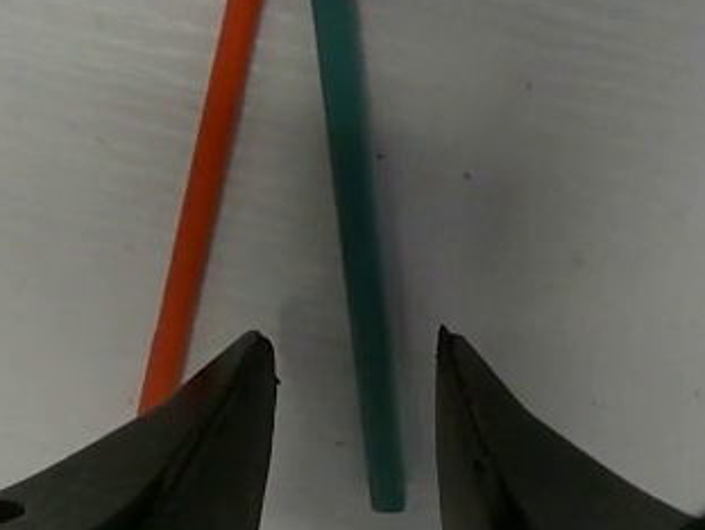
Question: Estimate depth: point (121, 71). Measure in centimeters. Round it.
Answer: 14 centimeters

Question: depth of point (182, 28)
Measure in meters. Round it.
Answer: 0.13 meters

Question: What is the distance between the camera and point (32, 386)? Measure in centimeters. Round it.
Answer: 17 centimeters

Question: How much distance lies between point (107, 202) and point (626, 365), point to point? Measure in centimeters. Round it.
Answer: 9 centimeters

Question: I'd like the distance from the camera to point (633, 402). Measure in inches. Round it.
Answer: 6 inches

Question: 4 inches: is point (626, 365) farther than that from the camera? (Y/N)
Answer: Y

